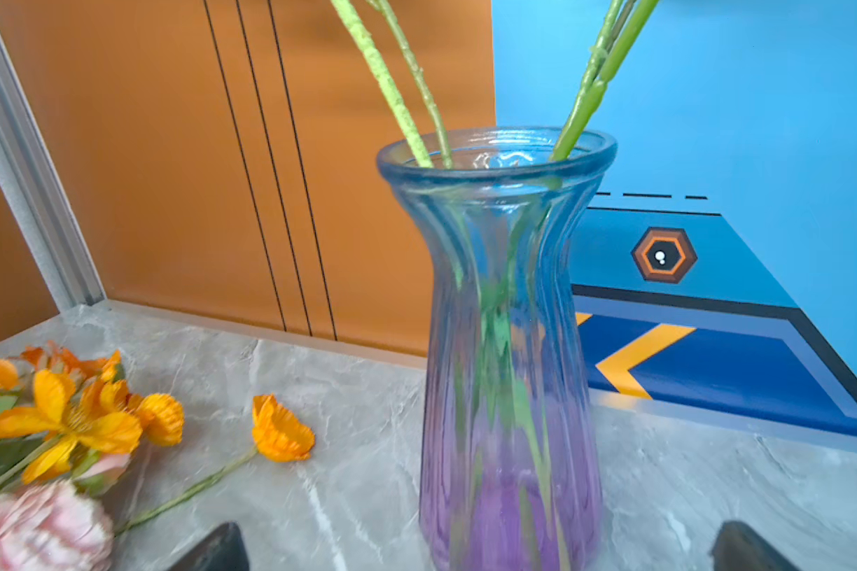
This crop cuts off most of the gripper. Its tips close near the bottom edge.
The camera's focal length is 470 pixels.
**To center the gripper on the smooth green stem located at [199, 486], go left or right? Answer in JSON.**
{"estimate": "left"}

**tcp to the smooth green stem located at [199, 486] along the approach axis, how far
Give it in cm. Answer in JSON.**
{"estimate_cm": 17.5}

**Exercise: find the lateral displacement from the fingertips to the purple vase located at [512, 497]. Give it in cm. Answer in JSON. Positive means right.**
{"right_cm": 1.9}

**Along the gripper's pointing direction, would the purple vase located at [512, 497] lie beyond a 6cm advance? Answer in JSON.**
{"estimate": true}

